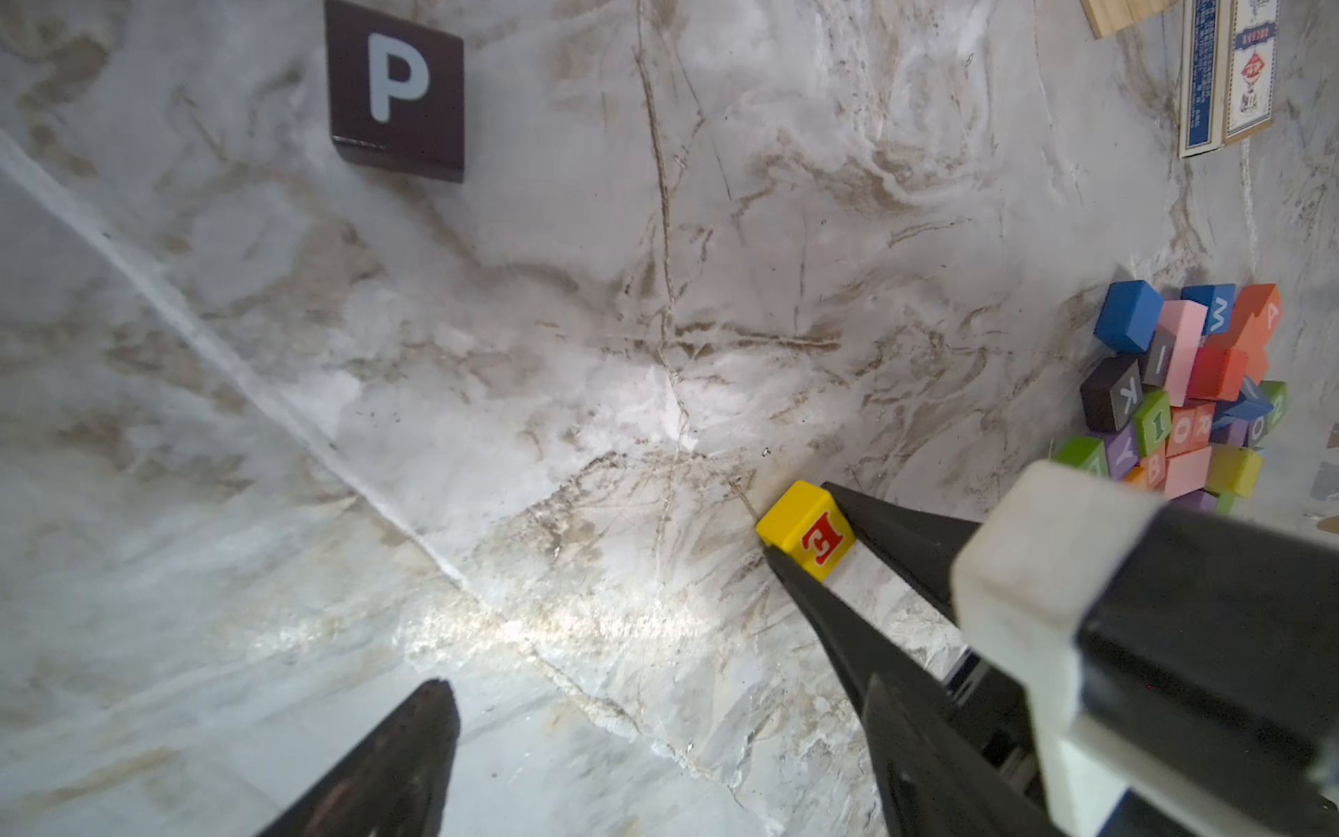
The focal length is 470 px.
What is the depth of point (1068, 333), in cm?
26.4
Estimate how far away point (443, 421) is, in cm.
14.5
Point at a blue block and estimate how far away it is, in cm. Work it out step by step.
Pixel: (1127, 321)
Edges: (1102, 307), (1156, 325)
Apparent span = sqrt((1156 - 1102)^2 + (325 - 307)^2) = 57 px
Actual span: about 3.1 cm
Distance from the camera = focal length * actual span / apparent span = 470 * 3.1 / 57 = 25.6 cm
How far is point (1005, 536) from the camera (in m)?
0.087
